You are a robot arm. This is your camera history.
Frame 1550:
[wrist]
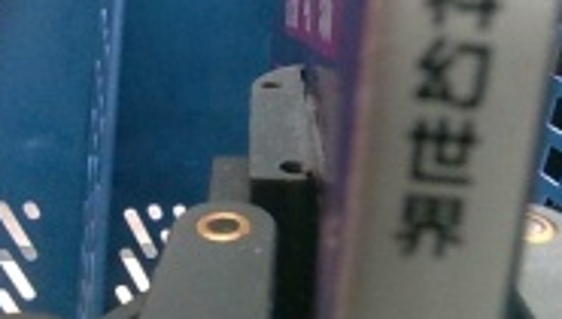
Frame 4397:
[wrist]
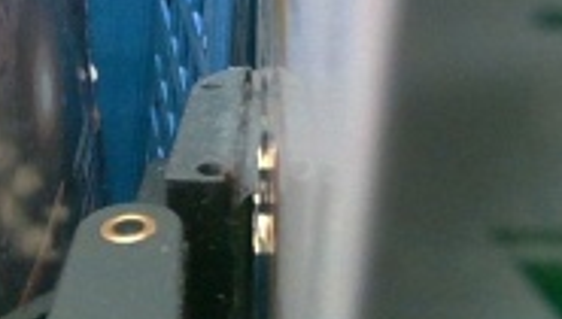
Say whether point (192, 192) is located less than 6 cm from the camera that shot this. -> No
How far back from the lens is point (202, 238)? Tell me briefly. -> The depth is 9 cm.
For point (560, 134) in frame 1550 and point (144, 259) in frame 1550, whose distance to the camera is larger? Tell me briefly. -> Point (144, 259) in frame 1550, I'd say.
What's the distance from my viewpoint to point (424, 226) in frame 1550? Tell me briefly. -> 5 cm from the camera.
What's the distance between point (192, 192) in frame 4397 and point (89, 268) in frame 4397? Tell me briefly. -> Roughly 2 cm.
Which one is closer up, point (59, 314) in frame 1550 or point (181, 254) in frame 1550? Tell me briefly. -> Should be point (181, 254) in frame 1550.
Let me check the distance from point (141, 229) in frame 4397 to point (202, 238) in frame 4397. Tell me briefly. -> About 1 cm.
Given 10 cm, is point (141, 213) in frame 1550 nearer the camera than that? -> No
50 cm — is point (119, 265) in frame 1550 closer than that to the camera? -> Yes
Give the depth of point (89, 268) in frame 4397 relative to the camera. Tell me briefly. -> About 7 cm.
